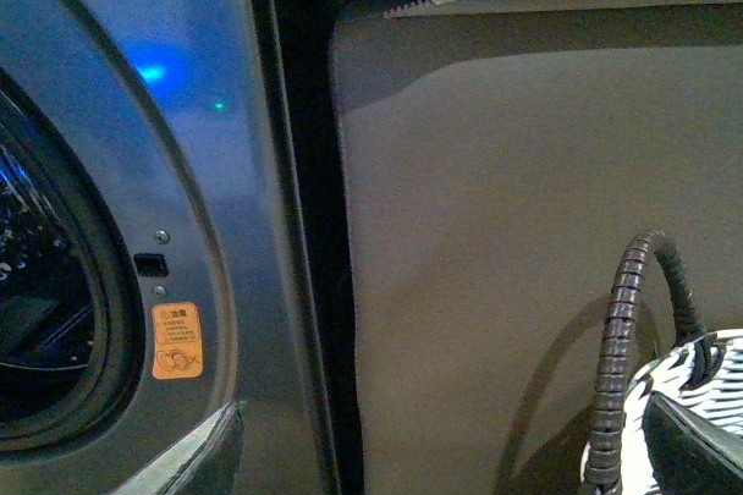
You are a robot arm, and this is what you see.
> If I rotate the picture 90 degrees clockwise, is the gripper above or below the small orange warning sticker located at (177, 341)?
below
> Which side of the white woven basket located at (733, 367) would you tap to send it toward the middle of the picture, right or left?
right
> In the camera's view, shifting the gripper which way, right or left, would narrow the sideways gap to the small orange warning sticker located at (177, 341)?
left
